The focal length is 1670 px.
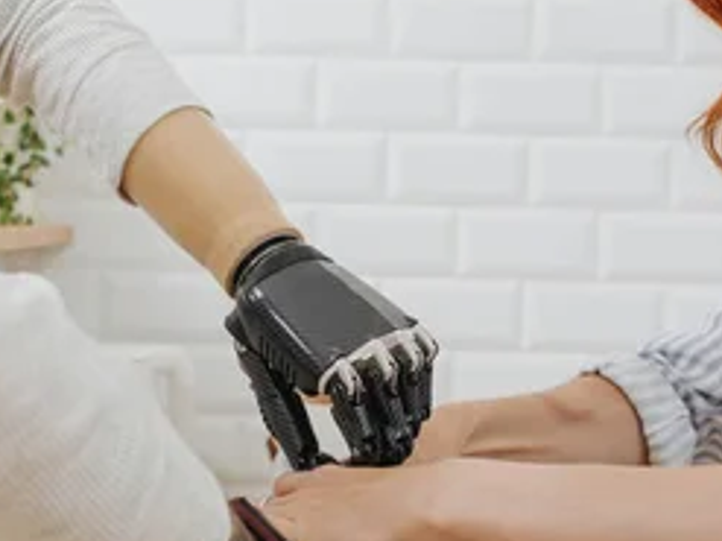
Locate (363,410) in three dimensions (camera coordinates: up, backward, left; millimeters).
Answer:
(-99, -1179, -2)

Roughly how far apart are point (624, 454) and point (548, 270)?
0.66 metres

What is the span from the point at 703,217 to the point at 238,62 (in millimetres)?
640

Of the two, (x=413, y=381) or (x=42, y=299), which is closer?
(x=42, y=299)

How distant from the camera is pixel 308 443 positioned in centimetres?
131

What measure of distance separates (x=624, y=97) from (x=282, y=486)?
107 cm

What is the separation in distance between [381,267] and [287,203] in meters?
0.15

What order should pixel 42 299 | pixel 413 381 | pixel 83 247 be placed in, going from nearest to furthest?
1. pixel 42 299
2. pixel 413 381
3. pixel 83 247

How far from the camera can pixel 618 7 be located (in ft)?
7.19

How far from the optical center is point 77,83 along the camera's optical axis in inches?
50.6

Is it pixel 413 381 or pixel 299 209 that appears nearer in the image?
pixel 413 381

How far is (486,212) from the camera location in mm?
2195

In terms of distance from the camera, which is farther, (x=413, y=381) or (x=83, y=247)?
(x=83, y=247)

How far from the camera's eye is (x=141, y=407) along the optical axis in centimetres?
86

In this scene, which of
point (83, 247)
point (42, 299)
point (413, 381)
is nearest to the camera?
point (42, 299)

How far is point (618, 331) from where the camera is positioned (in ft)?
7.26

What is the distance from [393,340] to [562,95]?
109 cm

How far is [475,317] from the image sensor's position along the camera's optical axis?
7.21ft

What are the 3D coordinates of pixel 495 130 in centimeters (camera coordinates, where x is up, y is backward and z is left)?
(18, -219, -17)

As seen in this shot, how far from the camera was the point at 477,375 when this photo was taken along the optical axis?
220cm

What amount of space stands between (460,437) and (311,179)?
740 mm

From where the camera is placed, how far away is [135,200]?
1304mm

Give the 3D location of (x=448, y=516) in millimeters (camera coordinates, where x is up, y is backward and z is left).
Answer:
(-170, -1156, -61)
